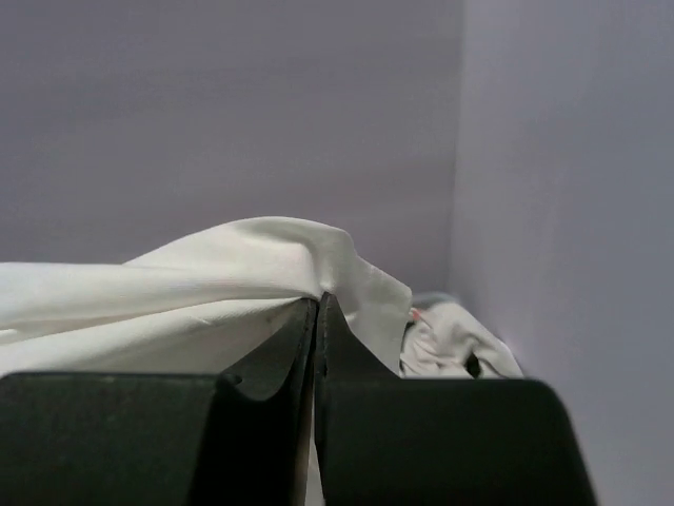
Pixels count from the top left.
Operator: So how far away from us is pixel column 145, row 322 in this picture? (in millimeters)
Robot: 141 millimeters.
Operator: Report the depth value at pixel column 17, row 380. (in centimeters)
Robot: 3.4 centimeters.
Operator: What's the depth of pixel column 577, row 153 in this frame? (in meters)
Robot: 0.430 meters.
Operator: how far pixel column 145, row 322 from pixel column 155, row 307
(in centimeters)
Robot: 0.7 centimeters.
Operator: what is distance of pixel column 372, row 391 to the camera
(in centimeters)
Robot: 3.3 centimeters.
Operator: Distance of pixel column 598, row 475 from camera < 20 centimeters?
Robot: No.
